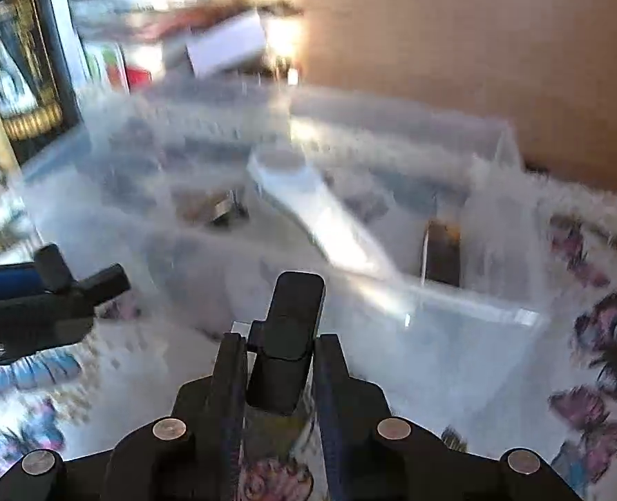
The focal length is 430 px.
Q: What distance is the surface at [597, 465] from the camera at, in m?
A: 0.156 m
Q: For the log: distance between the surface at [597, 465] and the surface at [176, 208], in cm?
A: 30.2 cm
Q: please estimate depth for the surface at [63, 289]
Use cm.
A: 12.5 cm
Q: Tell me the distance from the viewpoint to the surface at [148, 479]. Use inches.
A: 2.4 in
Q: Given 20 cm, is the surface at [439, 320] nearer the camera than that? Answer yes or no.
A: yes
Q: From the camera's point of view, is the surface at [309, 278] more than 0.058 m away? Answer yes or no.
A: yes
